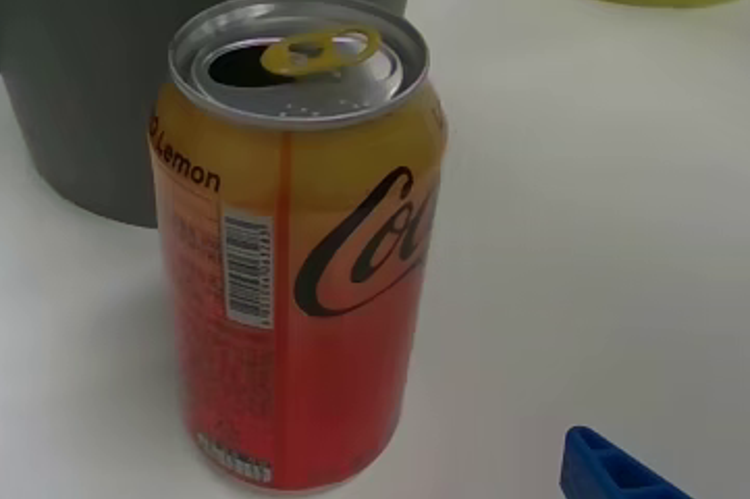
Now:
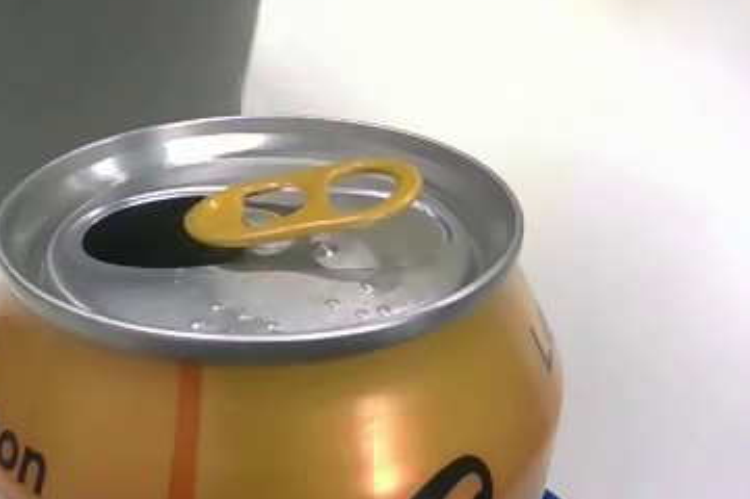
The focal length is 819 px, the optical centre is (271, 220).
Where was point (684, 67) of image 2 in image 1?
out of view
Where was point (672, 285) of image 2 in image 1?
out of view
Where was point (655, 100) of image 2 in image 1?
out of view
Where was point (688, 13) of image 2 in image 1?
out of view
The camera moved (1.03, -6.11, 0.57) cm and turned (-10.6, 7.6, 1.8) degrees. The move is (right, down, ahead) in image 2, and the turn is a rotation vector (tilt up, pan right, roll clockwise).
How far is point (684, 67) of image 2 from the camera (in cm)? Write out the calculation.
Same point in image 1: out of view, so can't triangulate
Depth by eye ≈ 39.1 cm
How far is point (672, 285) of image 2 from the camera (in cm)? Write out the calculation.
Same point in image 1: out of view, so can't triangulate
Depth by eye ≈ 30.4 cm
